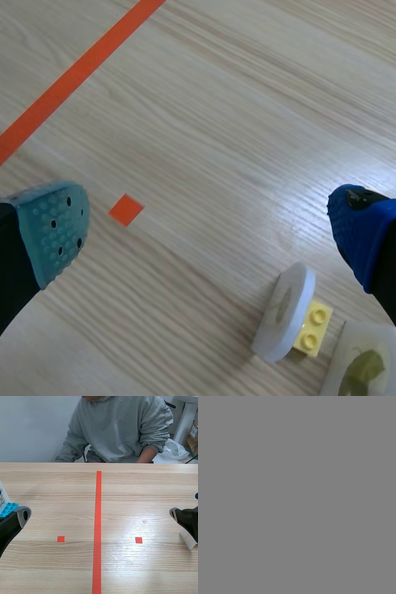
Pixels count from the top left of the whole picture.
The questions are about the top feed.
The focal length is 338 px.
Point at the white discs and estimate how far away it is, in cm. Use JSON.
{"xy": [286, 312], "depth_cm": 17.3}
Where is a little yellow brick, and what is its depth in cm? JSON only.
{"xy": [312, 326], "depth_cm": 21.7}
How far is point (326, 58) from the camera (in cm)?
31.1
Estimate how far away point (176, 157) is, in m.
0.272
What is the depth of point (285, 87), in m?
0.298
